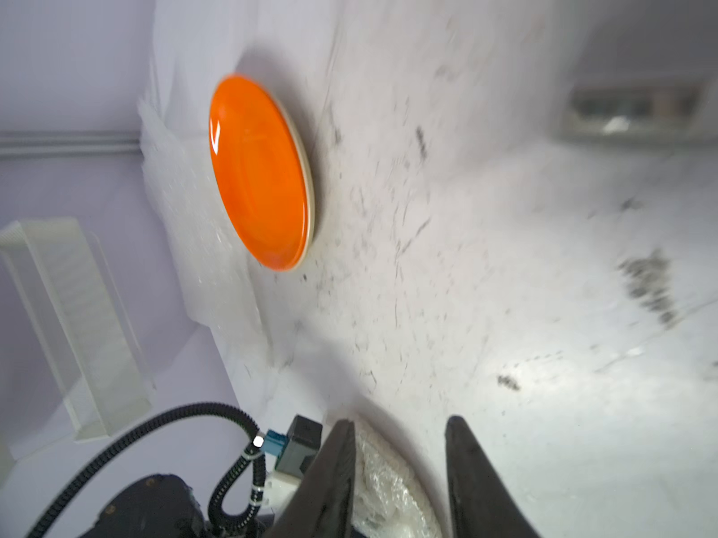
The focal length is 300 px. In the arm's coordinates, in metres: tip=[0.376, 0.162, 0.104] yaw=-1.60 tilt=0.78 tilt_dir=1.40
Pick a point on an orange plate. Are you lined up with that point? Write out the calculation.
Orange plate: at (256, 148)
Spot straight below the gripper: (521, 325)
Gap right in the image ≈ -0.235 m
Gap up in the image ≈ 0.077 m
Image right, in the arm's axes = (cos(yaw), sin(yaw)) = (cos(-1.60), sin(-1.60)) = (-0.029, -1.000)
Image up, in the arm's axes = (-sin(yaw), cos(yaw)) = (1.000, -0.029)
Move = gap right × image right + gap up × image up = -0.235 × (-0.029, -1.000) + 0.077 × (1.000, -0.029) = (0.084, 0.233) m
Target = tip + move = (0.376, 0.162) + (0.084, 0.233) = (0.460, 0.395) m
Distance to move = √(0.084² + 0.233²) = 0.248 m
Lined up (within 0.02 m)? 0.248 ≥ 0.02, so no
